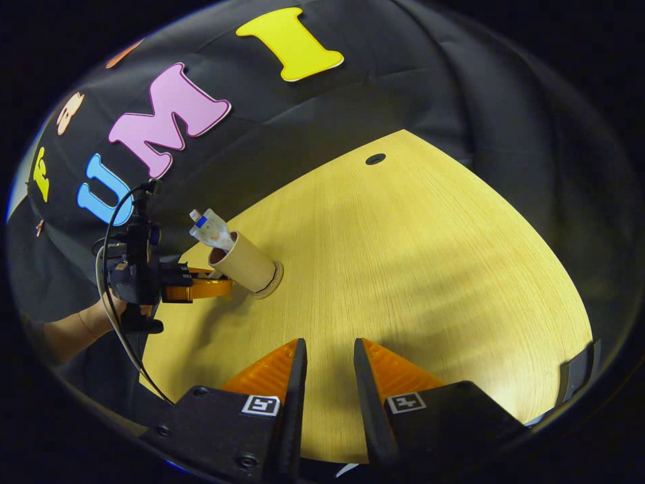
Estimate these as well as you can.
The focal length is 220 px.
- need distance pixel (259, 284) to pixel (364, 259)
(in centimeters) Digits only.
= 19.4
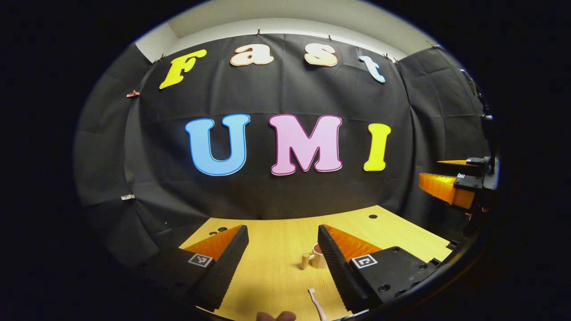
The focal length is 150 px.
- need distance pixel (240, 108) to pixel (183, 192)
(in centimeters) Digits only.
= 56.9
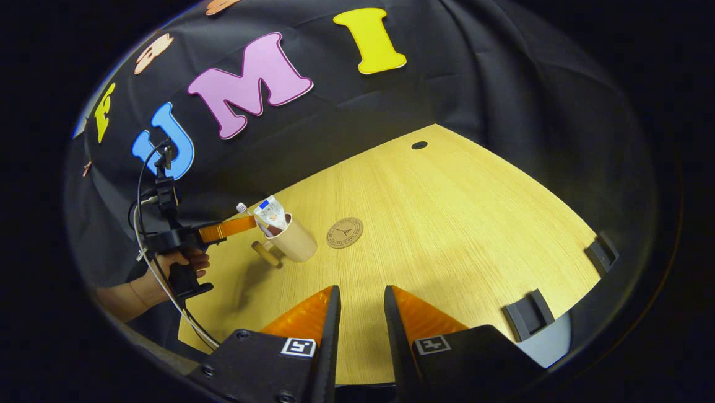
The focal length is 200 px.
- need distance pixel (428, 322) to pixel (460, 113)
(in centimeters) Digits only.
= 84.7
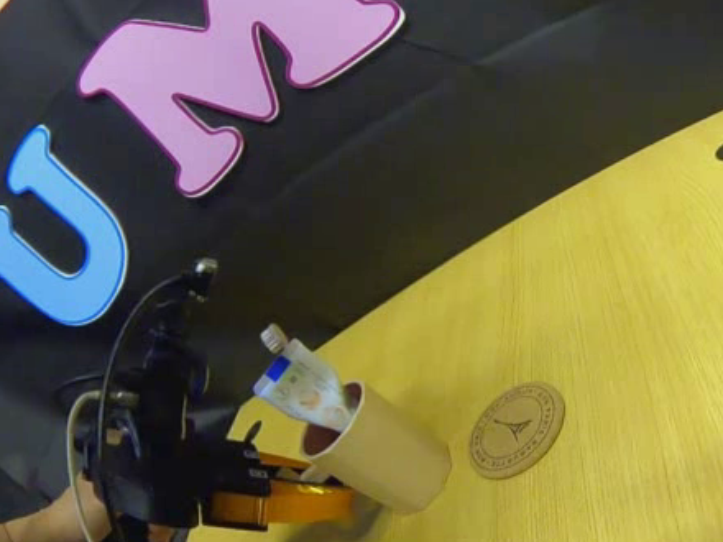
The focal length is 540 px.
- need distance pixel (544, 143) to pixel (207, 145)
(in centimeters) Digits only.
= 43.8
